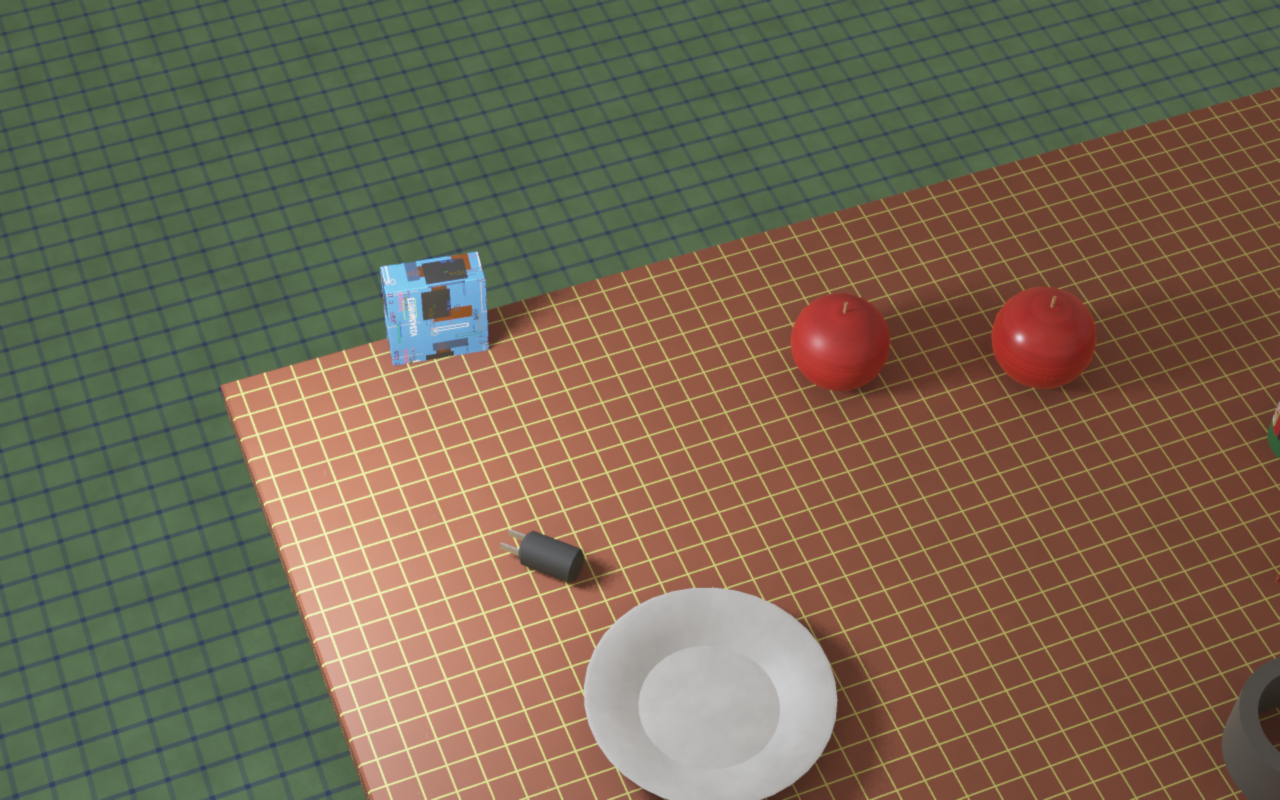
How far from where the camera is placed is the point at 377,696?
4.715ft

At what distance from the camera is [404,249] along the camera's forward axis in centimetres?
286.6

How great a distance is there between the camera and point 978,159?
3.001 meters

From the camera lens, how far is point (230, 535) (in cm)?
256.7

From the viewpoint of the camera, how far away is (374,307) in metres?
2.800

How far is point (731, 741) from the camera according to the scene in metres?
1.418

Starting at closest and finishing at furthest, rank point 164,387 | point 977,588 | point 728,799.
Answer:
1. point 728,799
2. point 977,588
3. point 164,387

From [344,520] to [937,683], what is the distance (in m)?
0.433

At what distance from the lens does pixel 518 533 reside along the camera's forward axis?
150.5 centimetres

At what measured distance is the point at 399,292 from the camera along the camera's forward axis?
155.5 centimetres

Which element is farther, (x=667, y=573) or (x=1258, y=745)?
(x=667, y=573)

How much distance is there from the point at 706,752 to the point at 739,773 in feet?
0.091

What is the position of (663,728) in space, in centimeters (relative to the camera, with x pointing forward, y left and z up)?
(142.3, -1.6, -21.9)

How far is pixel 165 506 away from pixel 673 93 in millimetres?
969

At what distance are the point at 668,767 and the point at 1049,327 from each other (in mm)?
440

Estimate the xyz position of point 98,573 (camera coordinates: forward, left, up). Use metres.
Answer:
(2.528, 0.640, -0.205)

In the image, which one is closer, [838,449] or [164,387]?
[838,449]
